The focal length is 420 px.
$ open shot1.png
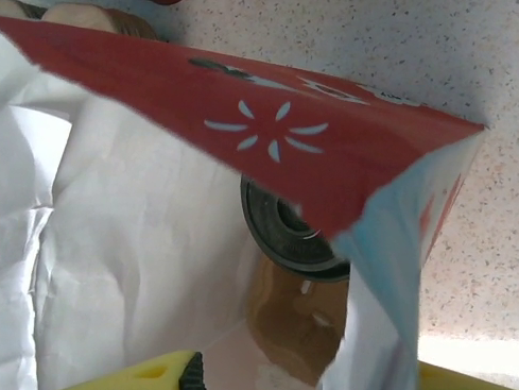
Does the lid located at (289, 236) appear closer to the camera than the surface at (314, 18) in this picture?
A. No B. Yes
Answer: B
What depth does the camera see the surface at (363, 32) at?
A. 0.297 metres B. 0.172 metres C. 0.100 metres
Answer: A
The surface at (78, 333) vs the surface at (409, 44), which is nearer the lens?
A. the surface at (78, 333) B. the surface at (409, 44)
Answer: A
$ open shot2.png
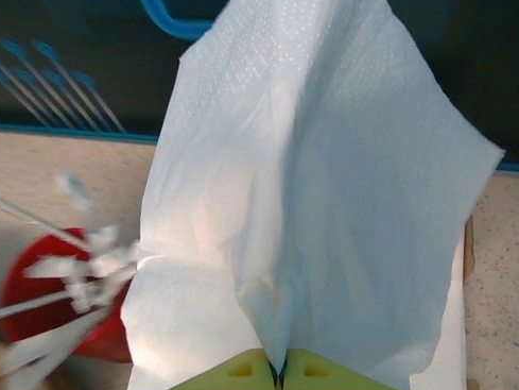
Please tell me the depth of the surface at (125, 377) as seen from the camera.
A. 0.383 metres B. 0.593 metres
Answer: A
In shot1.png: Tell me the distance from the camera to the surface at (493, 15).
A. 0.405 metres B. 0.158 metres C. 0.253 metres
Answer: C
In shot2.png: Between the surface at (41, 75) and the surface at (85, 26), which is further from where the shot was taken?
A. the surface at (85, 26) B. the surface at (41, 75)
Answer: B
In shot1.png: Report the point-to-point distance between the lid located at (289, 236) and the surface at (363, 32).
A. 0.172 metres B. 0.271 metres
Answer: A
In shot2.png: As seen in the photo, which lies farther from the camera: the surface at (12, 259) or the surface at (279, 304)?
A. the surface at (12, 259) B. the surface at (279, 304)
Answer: A
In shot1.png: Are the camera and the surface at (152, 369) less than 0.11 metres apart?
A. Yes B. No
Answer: A
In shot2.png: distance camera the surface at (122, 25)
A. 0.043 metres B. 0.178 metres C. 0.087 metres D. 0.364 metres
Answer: D
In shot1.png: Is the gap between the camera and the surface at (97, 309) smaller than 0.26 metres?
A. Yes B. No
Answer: A
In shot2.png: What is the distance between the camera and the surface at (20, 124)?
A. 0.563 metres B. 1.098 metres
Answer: A
